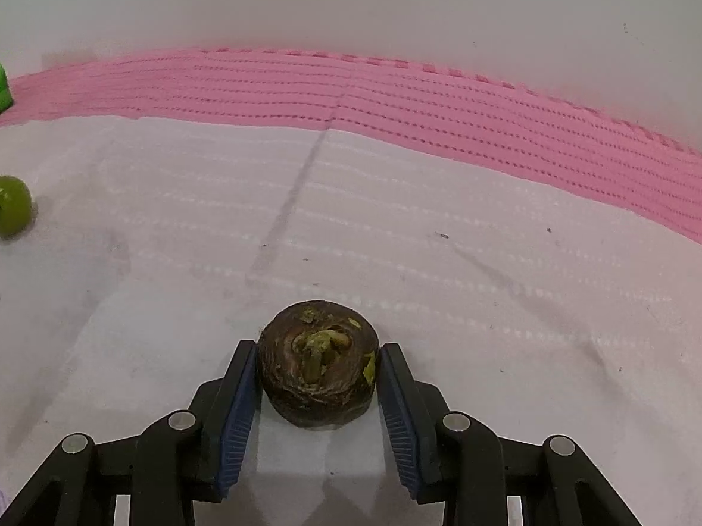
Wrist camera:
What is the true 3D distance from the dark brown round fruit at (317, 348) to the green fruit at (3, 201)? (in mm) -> 190
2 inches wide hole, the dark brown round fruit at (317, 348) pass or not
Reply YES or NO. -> YES
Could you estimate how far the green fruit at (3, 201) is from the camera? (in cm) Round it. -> 15
